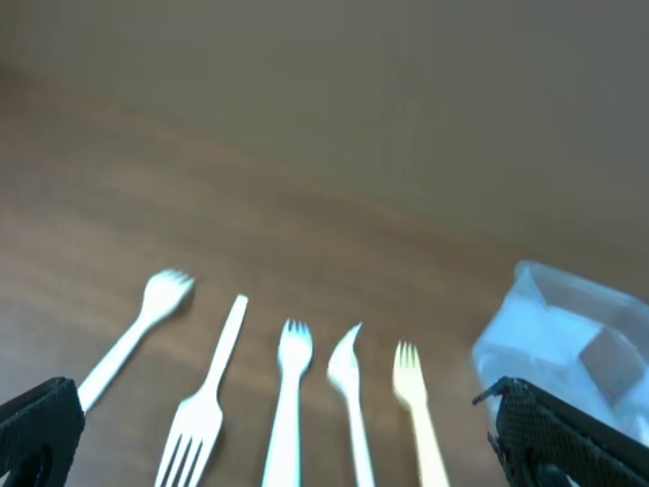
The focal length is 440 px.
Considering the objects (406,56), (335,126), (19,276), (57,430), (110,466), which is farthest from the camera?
(335,126)

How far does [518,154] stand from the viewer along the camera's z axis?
0.596m

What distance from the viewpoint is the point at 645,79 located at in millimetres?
536

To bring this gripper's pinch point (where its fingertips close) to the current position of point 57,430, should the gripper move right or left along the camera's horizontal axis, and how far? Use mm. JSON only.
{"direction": "left", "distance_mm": 45}

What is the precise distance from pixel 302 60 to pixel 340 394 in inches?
16.44

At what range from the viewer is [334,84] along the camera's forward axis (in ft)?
1.868

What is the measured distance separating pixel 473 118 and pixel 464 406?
370mm

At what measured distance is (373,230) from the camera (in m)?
0.558

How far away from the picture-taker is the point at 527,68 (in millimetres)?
541

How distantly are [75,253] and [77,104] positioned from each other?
1.028 feet

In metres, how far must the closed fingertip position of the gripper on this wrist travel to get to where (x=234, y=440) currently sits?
0.198

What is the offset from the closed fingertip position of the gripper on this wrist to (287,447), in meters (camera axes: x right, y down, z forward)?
(-0.015, 0.093, 0.178)

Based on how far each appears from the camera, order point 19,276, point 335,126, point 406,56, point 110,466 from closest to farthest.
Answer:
point 110,466, point 19,276, point 406,56, point 335,126

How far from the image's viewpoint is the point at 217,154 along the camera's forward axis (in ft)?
1.904

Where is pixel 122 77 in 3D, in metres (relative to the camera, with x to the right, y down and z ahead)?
(-0.281, -0.230, 0.588)

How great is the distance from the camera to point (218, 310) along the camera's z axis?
0.351 m

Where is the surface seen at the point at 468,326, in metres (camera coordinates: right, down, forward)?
(0.146, 0.085, 0.460)

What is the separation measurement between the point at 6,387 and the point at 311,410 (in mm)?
190

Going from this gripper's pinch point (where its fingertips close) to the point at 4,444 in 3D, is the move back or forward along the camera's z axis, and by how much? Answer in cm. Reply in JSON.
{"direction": "back", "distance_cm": 2.7}

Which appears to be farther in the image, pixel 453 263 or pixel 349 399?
pixel 453 263

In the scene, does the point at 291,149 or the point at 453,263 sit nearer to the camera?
the point at 453,263

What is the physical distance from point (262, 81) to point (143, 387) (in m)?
0.433

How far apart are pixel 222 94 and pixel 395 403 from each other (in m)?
0.453

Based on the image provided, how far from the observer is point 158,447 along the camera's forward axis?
24.5 centimetres

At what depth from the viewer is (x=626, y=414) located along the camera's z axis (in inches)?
15.98

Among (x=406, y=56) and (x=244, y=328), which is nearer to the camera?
(x=244, y=328)

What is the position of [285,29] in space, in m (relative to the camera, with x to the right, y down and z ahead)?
(-0.048, -0.265, 0.540)
